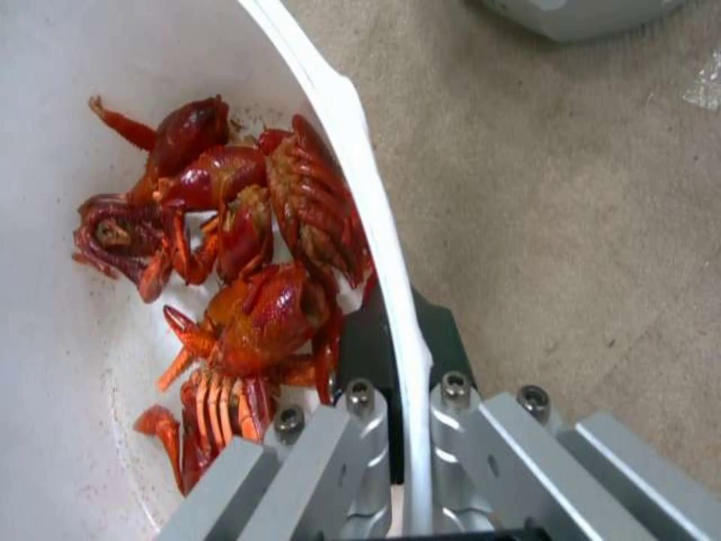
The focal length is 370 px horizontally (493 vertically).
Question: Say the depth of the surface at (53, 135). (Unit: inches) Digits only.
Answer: 6.8

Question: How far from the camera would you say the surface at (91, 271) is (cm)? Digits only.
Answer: 19.3

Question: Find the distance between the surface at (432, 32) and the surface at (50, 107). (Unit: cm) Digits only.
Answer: 66.7

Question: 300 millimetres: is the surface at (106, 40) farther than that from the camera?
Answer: No.

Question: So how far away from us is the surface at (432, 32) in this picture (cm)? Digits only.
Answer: 70.0

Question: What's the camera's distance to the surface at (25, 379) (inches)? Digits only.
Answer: 7.1

